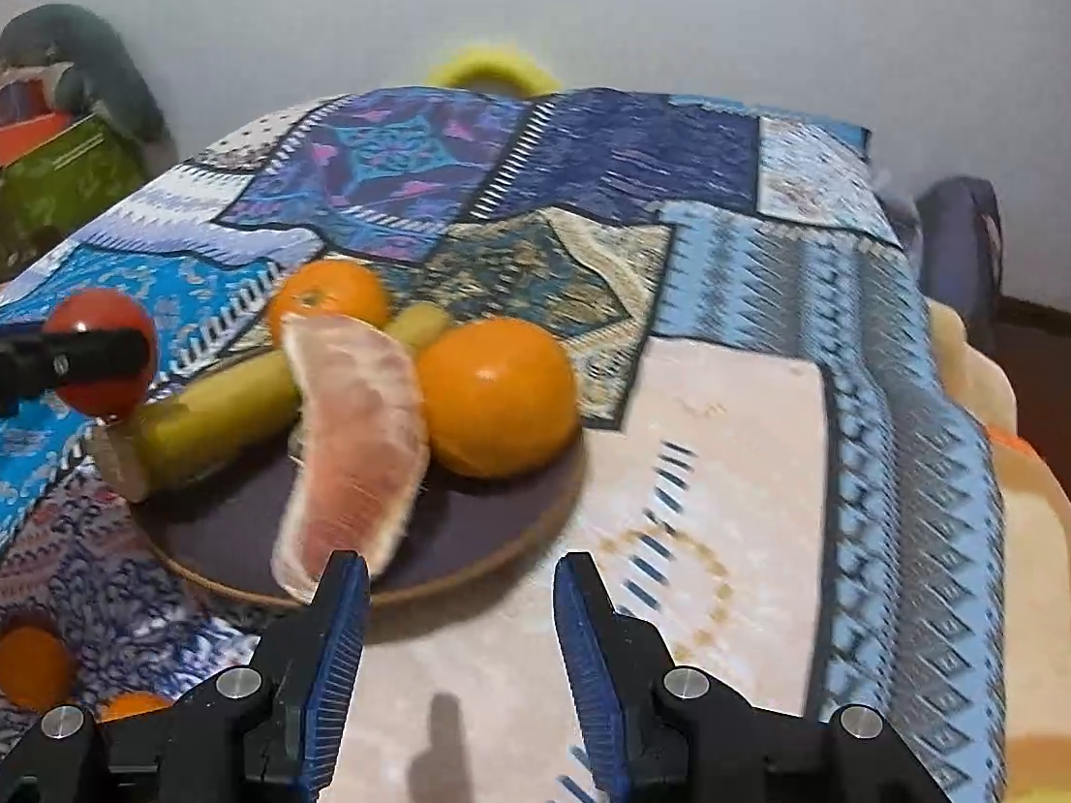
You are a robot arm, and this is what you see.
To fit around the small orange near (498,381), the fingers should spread 2.2 in.
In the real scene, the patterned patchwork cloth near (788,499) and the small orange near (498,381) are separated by 4.7 in, point to point.
